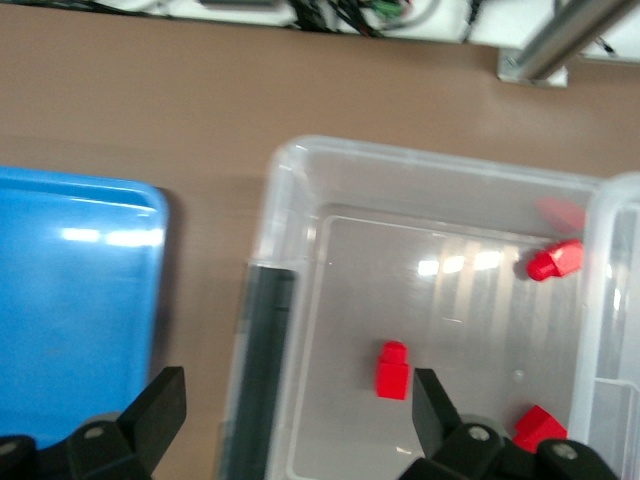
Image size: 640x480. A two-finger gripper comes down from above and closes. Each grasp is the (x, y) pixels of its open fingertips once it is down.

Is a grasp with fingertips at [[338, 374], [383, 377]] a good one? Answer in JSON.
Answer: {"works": false, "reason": "finger_hits_object"}

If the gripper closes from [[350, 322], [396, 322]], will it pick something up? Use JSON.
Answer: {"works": false, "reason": "misses"}

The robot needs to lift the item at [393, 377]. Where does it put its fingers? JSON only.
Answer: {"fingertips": [[367, 364], [412, 368]]}

